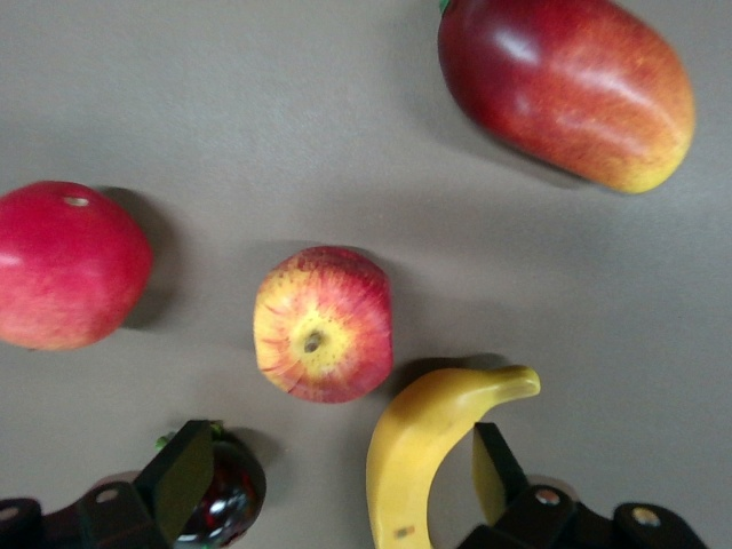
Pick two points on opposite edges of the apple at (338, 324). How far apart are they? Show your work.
True size ≈ 5.9 cm
Opposite edges: (254, 324), (391, 324)
Size in pixels = 391 − 254 = 137 px
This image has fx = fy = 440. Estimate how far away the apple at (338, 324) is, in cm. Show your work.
Distance from the camera = focal length × true size / size in pixels = 440 × 5.9 / 137 = 18.9 cm
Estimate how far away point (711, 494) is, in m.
0.27
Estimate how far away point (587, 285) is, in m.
0.24
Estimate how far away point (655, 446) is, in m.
0.26
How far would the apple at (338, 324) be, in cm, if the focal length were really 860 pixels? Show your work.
Distance from the camera = focal length × true size / size in pixels = 860 × 5.9 / 137 = 37.0 cm
